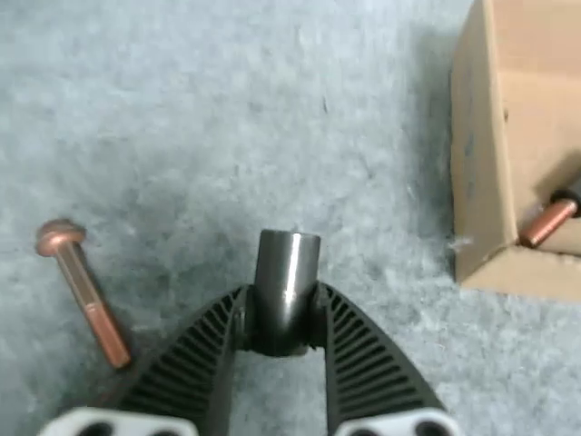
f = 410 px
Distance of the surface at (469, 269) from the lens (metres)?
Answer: 0.174
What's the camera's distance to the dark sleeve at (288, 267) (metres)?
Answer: 0.123
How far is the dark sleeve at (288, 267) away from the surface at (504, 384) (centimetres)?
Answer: 11.2
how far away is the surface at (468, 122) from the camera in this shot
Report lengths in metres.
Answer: 0.202
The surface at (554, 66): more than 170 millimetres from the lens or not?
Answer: yes
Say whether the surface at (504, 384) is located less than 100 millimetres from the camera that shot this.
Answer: no
